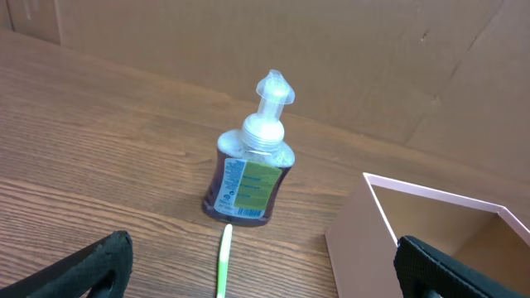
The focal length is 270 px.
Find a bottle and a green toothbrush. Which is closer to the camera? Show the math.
Bottle: pixel (254, 153), depth: about 25.6 cm
Green toothbrush: pixel (227, 234), depth: about 28.4 cm
Depths: 25.6 < 28.4
Closer to the camera: bottle
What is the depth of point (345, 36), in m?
0.525
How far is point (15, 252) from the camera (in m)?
0.220
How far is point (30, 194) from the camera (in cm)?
26.6
